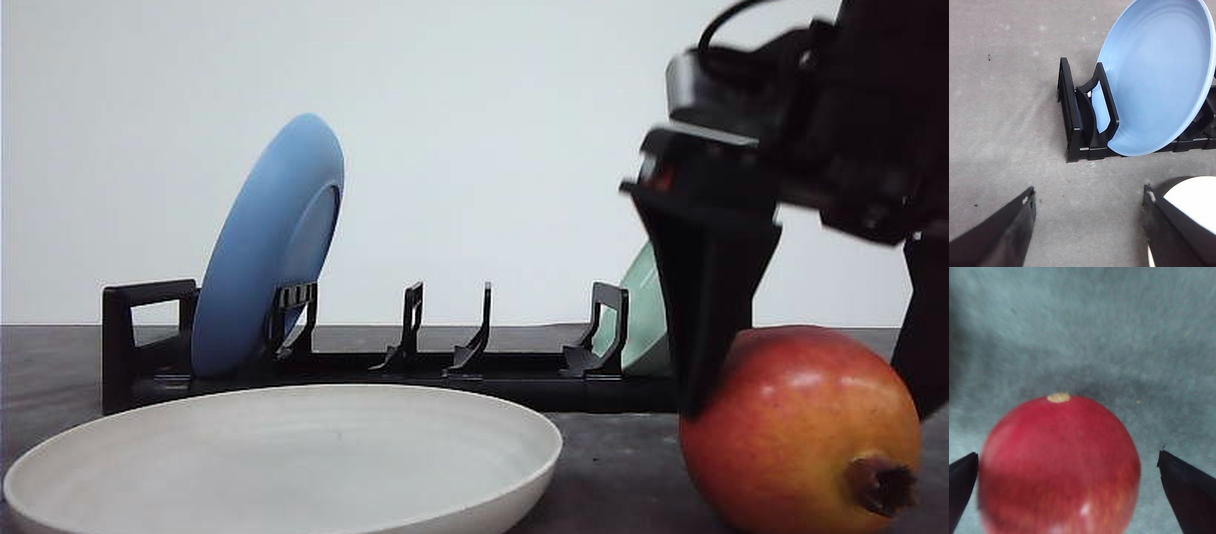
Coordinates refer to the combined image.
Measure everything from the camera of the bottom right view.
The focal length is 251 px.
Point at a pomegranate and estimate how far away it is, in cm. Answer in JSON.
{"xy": [1059, 465], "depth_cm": 9.3}
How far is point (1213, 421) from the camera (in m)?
0.151
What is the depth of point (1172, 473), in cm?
10.1
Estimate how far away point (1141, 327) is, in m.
0.152
